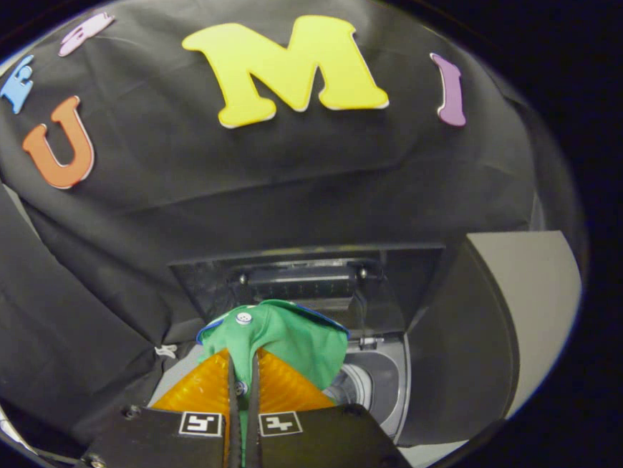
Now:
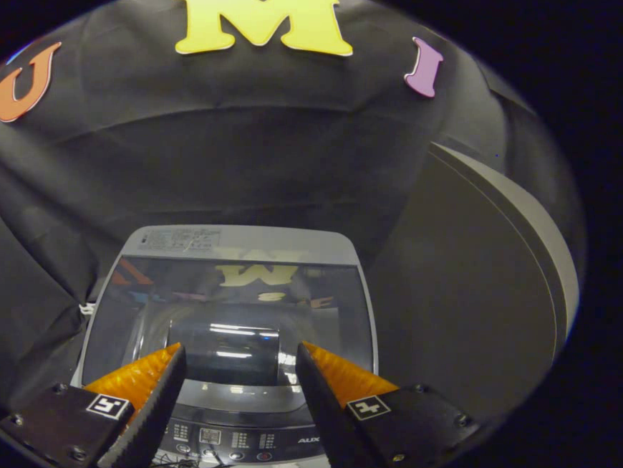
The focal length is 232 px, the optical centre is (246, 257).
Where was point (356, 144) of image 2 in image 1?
[403, 195]
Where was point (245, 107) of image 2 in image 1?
[301, 178]
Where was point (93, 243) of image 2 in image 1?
[167, 297]
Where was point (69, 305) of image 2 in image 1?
[145, 348]
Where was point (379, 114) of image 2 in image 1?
[420, 160]
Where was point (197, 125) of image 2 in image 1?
[259, 198]
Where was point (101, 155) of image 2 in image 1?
[172, 227]
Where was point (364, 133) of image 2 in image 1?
[409, 183]
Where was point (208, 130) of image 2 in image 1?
[270, 203]
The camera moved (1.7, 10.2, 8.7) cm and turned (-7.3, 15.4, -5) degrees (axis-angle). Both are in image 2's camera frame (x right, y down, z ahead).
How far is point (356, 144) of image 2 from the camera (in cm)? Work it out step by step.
In image 1: (403, 195)
Lens distortion: too large to triangulate
Depth ≈ 46.4 cm
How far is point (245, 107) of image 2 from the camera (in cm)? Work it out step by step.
In image 1: (301, 178)
Lens distortion: too large to triangulate
Depth ≈ 39.3 cm
